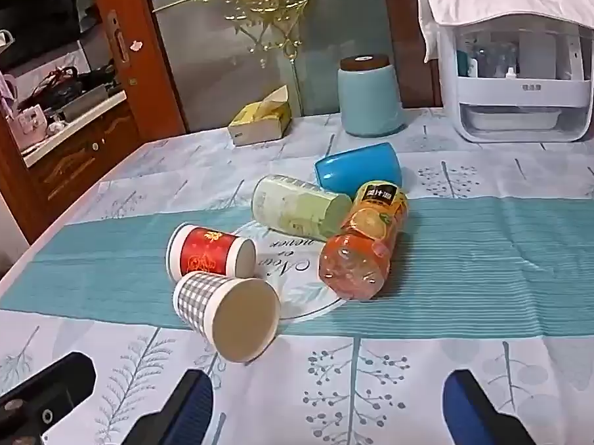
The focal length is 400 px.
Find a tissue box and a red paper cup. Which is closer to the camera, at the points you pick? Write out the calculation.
Tissue box: at (262, 120), depth ≈ 71.6 cm
Red paper cup: at (196, 248), depth ≈ 39.0 cm
Compare the depths: 39.0 < 71.6
Closer to the camera: red paper cup
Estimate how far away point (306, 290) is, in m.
0.40
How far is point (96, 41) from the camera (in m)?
1.92
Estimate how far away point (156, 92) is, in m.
0.85
